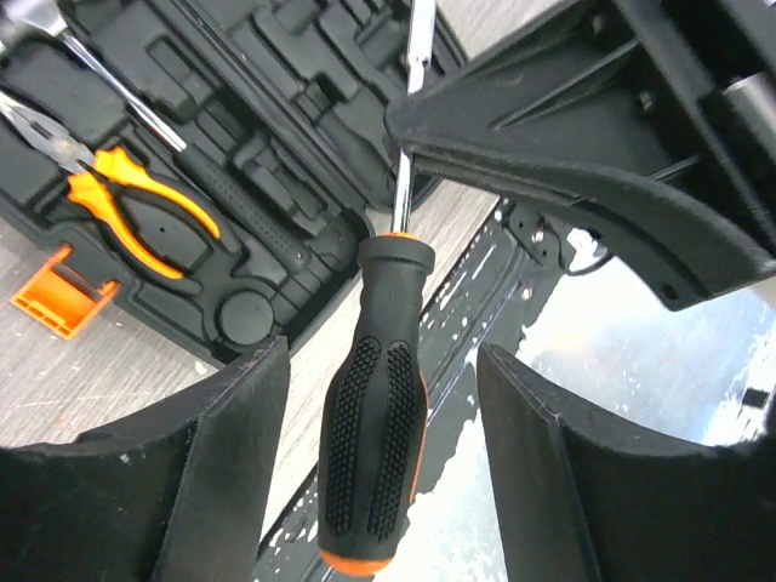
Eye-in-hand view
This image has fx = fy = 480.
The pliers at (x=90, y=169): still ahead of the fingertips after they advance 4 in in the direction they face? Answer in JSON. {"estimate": true}
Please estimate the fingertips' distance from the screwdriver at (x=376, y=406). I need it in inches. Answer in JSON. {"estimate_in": 1.0}
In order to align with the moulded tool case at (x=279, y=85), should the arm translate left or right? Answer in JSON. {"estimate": "left"}
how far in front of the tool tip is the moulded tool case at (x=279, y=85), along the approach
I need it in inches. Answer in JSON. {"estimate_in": 8.6}
